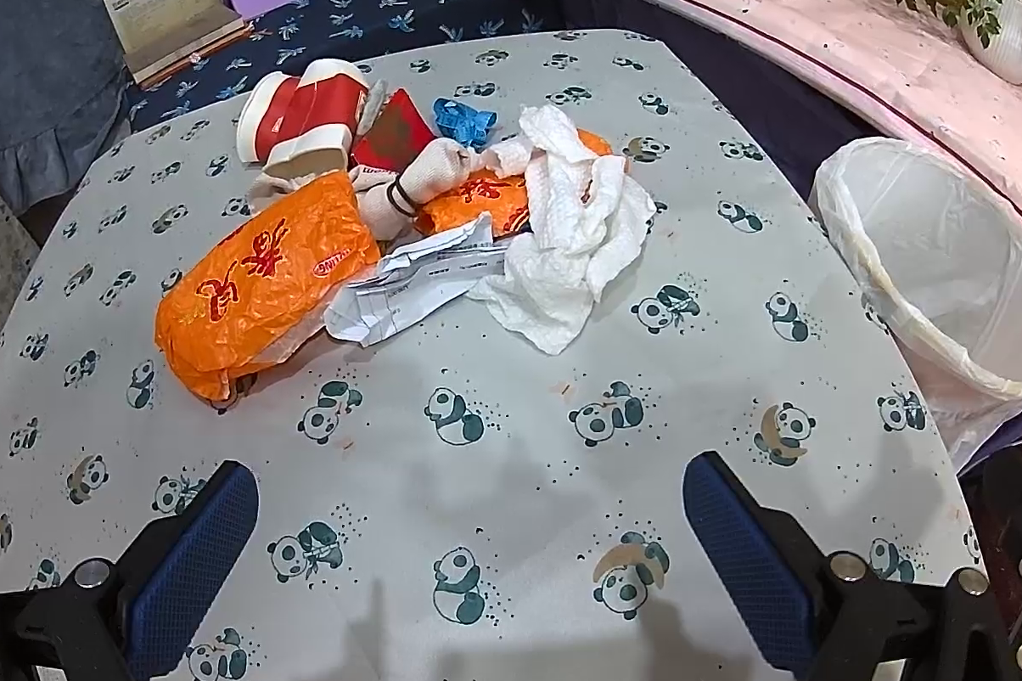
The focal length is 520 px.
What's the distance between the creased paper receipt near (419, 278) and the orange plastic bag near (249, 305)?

~0.090 m

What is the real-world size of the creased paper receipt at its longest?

~0.098 m

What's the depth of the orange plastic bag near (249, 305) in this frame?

~0.253 m

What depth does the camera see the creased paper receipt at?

~0.271 m

